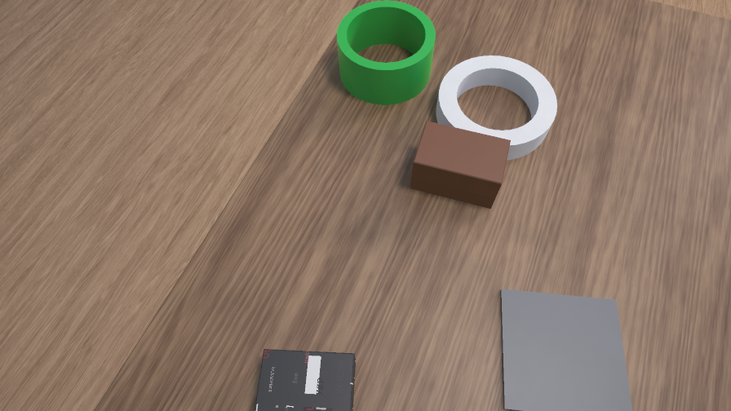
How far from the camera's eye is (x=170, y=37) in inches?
67.32

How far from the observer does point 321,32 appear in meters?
1.707

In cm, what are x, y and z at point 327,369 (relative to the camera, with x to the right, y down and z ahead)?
(-2.6, 11.4, 33.5)

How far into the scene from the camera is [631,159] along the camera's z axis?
44.5 cm

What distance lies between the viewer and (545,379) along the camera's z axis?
350 mm

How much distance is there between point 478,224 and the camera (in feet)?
1.365

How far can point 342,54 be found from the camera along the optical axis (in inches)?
17.95

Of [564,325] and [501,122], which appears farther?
[501,122]

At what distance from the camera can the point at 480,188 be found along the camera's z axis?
1.314ft

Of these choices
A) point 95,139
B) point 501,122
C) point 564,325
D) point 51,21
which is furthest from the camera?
point 51,21

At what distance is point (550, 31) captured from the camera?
527 mm

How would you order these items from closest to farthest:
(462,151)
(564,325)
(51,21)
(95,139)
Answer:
1. (564,325)
2. (462,151)
3. (95,139)
4. (51,21)

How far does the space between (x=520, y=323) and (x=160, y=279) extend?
3.682 feet

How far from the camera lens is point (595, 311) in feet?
1.226

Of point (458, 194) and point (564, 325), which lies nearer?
point (564, 325)

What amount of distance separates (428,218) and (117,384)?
0.276 metres

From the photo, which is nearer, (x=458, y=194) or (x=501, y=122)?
(x=458, y=194)

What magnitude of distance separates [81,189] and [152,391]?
1.266 m

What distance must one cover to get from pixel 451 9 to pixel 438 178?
0.247 metres

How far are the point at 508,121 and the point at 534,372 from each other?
23.6cm

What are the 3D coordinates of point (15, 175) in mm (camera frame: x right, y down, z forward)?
(-1046, -89, 1439)

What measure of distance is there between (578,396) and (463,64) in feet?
1.017

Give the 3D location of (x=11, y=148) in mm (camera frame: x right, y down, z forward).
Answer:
(-1094, -175, 1487)
